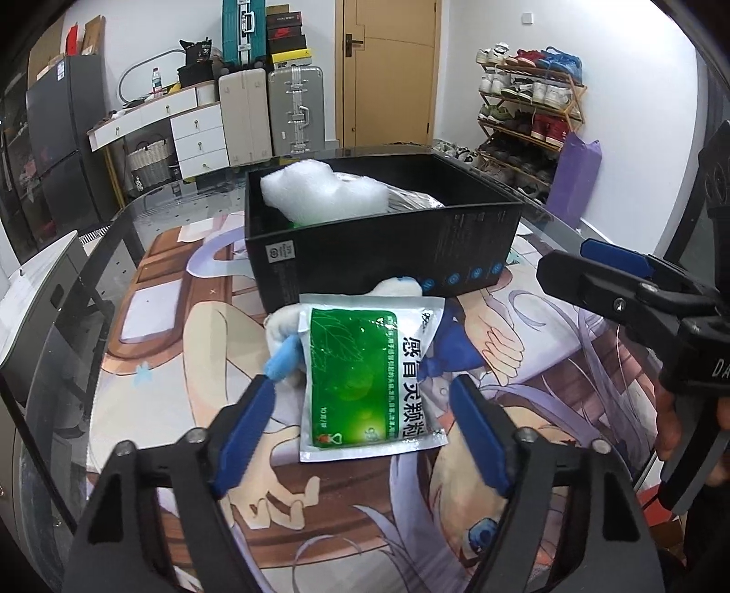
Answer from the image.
### The small plush toy seen at (283, 333) further away than pixel (151, 132)?
No.

### Give an estimate of the distance between the black box seen at (383, 255) and the green packet seen at (365, 383).
2.6 in.

### Give an estimate of the distance between the printed mat seen at (151, 361) and the small plush toy seen at (283, 333).
4.2 in.

### Tell me which of pixel (457, 171) and the green packet seen at (365, 383) is more distant from the lens.
Pixel (457, 171).

### What's the depth to pixel (511, 122)?
48.3 in.

### Along the viewing direction, how far away is the black box seen at (383, 255)?
5.8 in.

### I want to know how far pixel (511, 122) is from pixel (420, 538).
72.1 in.

### Need depth of the printed mat seen at (151, 361) from the camera.
5.8 in.

